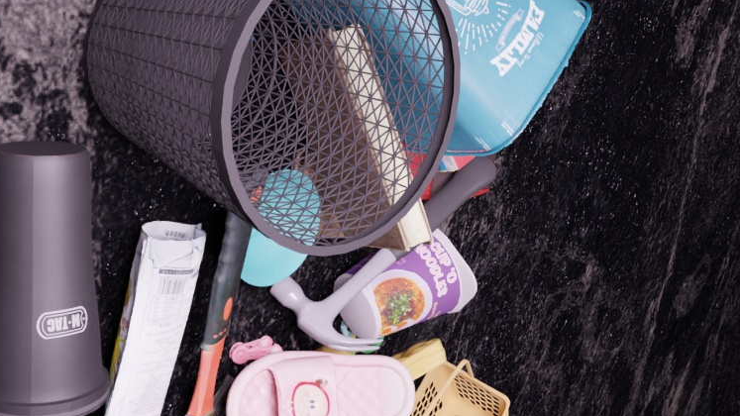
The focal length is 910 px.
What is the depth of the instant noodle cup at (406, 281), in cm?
106.6
